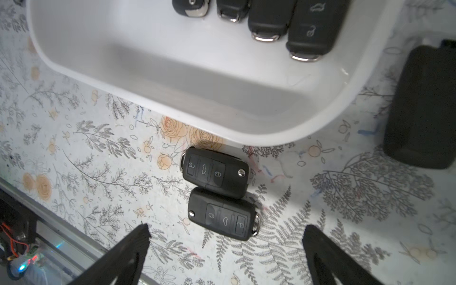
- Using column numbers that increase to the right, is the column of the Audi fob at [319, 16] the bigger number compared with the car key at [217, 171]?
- Yes
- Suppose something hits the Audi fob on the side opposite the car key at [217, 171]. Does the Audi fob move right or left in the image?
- Left
